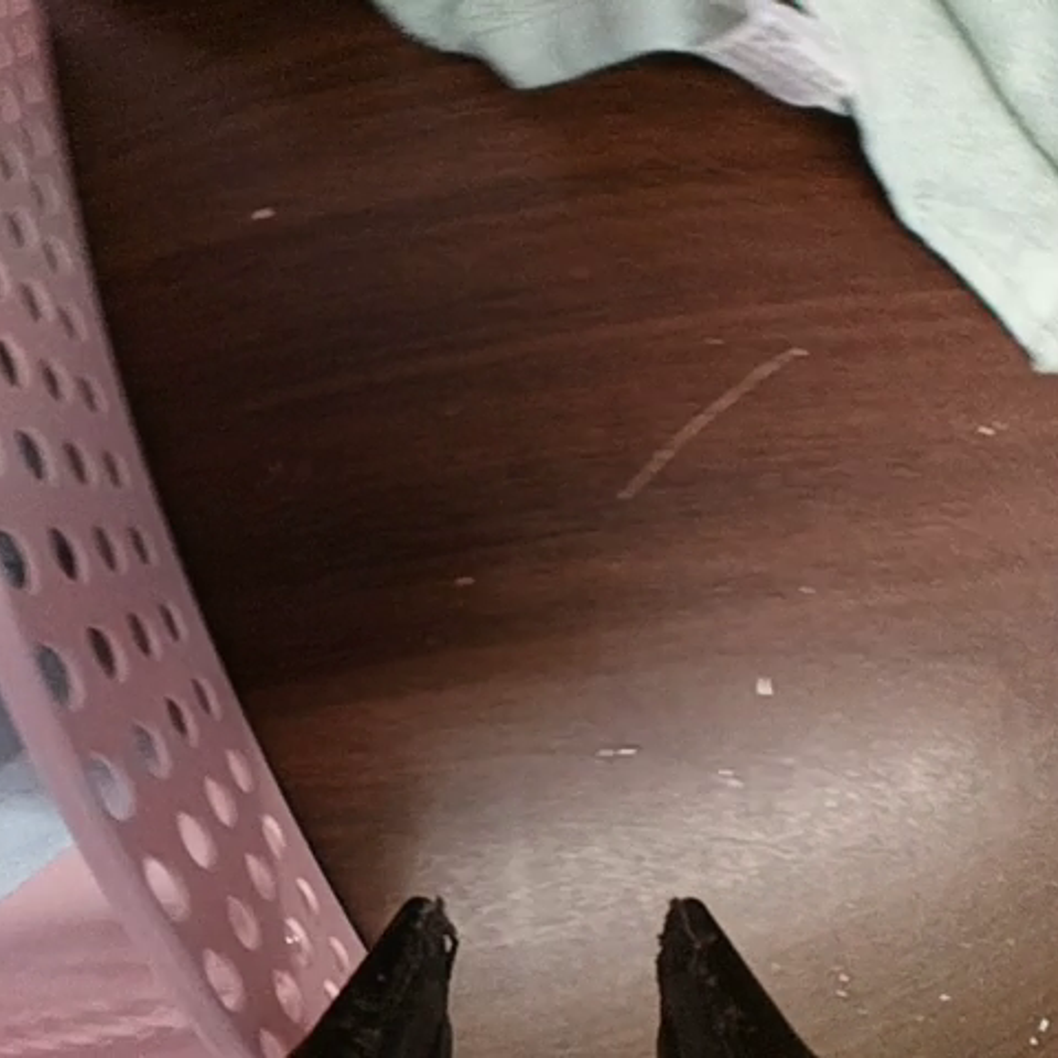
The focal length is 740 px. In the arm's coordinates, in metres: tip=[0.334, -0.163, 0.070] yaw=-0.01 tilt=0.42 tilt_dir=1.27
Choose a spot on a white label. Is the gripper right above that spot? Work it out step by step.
White label: at (781, 49)
Where the gripper would land: (514, 789)
Offset right in the image ≈ 0.046 m
Offset up in the image ≈ 0.145 m
Image right, in the arm's axes = (cos(yaw), sin(yaw)) = (cos(-0.01), sin(-0.01)) = (1.000, -0.010)
Image up, in the arm's axes = (-sin(yaw), cos(yaw)) = (0.010, 1.000)
Move = offset right × image right + offset up × image up = 0.046 × (1.000, -0.010) + 0.145 × (0.010, 1.000) = (0.047, 0.145) m
Goal = tip + move = (0.334, -0.163) + (0.047, 0.145) = (0.381, -0.018) m
Length of the move = √(0.047² + 0.145²) = 0.152 m
Lined up (within 0.02 m)? 0.152 ≥ 0.02, so no
